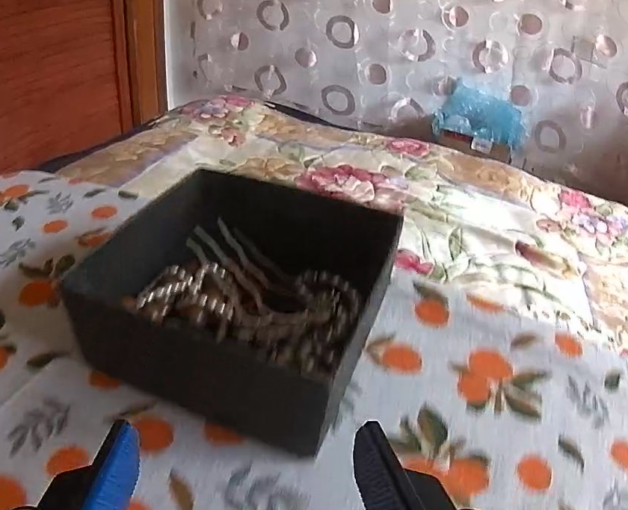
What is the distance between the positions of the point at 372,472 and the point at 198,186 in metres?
0.214

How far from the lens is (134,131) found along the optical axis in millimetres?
1241

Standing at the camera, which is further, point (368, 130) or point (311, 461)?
point (368, 130)

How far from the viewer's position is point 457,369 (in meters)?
0.236

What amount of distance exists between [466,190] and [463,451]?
1030 millimetres

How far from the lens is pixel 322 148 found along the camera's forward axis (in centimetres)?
125.2

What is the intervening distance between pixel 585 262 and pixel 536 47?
45.28 inches

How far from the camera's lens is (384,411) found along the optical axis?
20.9cm

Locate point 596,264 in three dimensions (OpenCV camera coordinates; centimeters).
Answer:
(66.9, -0.1, 93.8)

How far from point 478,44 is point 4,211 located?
1.885m

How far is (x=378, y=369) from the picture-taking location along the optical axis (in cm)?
23.1

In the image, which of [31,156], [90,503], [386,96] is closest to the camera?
[90,503]

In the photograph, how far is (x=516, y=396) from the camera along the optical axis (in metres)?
0.224

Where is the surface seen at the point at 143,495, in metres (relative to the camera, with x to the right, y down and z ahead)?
(-0.068, 0.097, 0.159)

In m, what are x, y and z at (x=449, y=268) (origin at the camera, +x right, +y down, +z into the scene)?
(0.251, 0.020, 0.828)

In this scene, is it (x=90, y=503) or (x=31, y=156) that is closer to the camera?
(x=90, y=503)

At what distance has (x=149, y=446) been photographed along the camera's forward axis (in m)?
0.179

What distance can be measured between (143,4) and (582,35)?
6.278 feet

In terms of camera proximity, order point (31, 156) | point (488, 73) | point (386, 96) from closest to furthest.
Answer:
point (31, 156) → point (488, 73) → point (386, 96)

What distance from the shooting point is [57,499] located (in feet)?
0.234

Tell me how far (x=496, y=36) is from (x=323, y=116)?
87.7 centimetres

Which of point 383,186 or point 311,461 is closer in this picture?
point 311,461

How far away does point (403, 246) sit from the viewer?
0.871 metres
